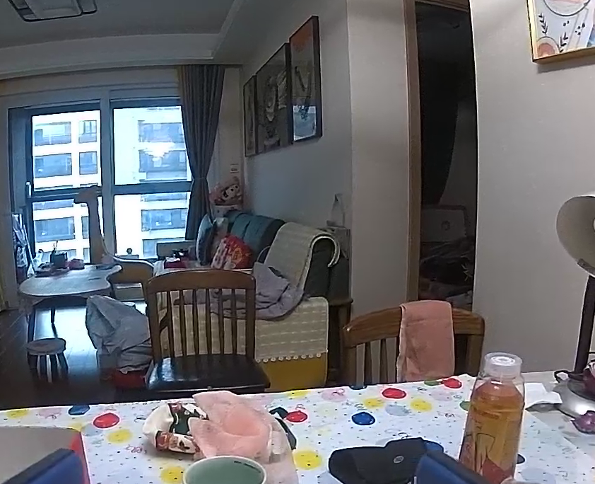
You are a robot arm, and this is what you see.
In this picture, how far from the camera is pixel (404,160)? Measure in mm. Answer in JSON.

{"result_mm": 2444}

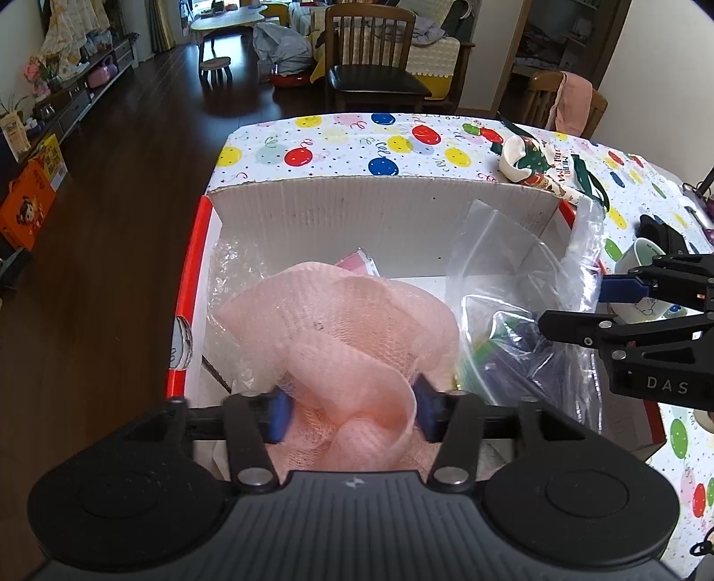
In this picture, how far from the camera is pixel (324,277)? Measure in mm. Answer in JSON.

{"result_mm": 129}

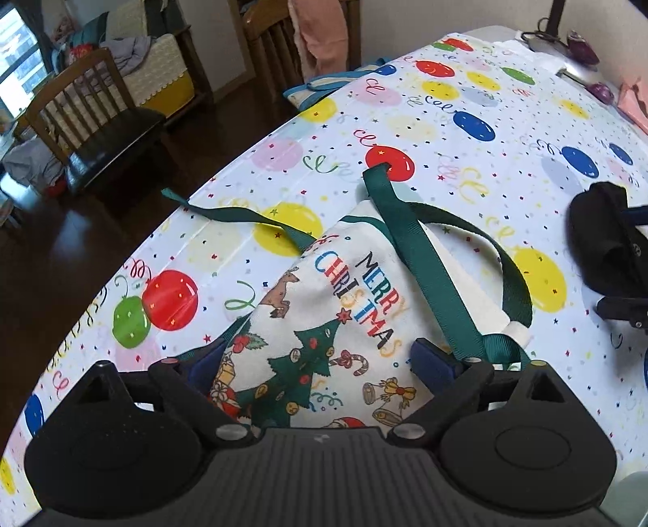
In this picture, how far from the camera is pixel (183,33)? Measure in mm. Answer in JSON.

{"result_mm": 1049}

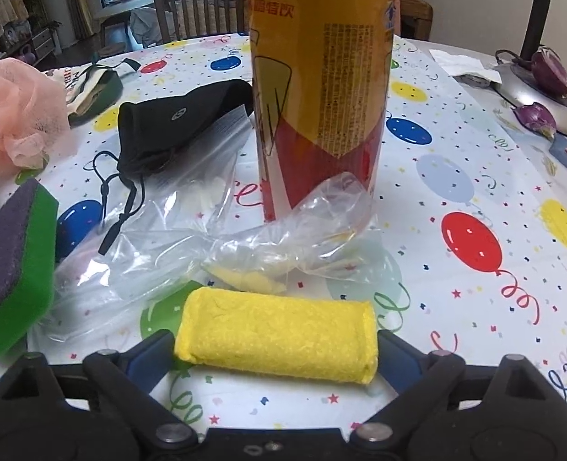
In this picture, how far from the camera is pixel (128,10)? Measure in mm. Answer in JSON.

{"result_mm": 2319}

